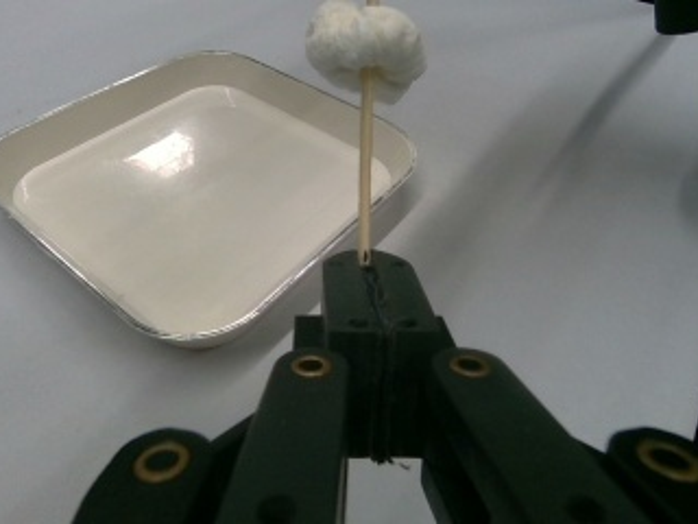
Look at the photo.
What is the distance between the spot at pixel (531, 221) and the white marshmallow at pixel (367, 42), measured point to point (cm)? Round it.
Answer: 14 cm
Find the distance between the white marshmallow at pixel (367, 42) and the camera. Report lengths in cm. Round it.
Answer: 12 cm
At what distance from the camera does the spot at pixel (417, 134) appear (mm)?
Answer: 260 mm
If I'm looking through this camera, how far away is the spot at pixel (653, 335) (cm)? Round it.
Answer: 19 cm
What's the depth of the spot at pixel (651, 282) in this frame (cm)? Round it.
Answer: 20 cm
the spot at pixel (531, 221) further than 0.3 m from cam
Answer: No
